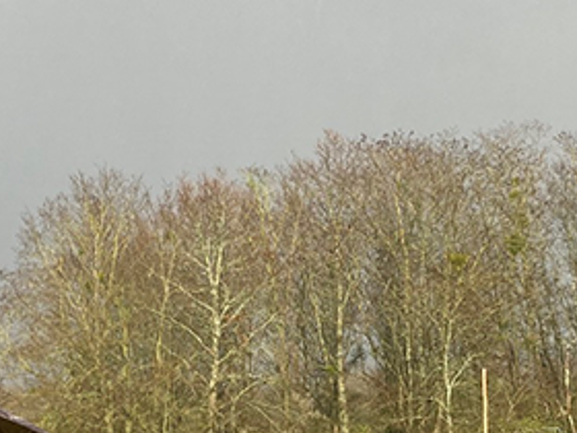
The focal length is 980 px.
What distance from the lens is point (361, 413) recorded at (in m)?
39.3

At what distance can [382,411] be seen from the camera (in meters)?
38.4

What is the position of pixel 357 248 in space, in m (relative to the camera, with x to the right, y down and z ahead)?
(2.84, 1.32, 40.27)

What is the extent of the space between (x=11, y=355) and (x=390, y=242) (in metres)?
15.2

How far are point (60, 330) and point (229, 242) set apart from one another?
7035 mm

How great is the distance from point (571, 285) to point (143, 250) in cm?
1780

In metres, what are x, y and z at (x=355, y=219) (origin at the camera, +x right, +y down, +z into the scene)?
(2.77, 0.14, 40.53)

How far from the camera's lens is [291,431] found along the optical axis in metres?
36.6

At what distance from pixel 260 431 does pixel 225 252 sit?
692 cm

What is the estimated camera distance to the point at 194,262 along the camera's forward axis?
38.0m

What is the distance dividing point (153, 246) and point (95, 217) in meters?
2.49

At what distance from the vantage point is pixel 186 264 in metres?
38.2

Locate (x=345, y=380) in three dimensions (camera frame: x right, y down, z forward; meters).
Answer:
(2.25, 6.51, 38.90)

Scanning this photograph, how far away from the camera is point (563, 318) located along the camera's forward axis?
135 feet

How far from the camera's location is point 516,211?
131ft

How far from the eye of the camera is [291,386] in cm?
3818

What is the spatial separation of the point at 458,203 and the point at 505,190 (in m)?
2.25

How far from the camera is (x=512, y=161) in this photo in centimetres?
4076
